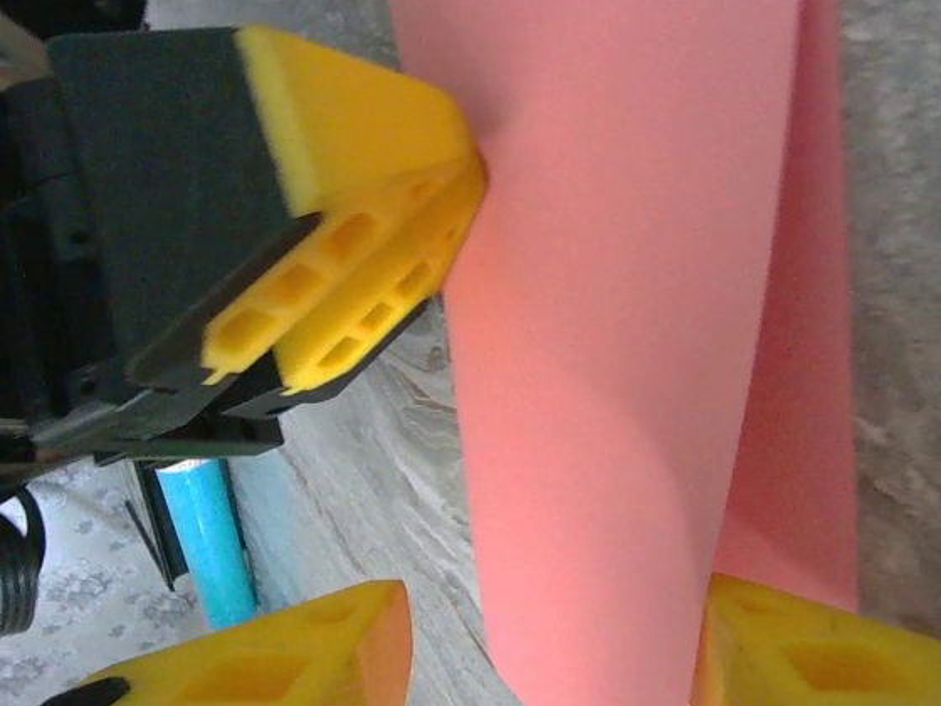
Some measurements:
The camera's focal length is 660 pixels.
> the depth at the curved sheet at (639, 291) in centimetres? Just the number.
11.3
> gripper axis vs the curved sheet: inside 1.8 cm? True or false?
false
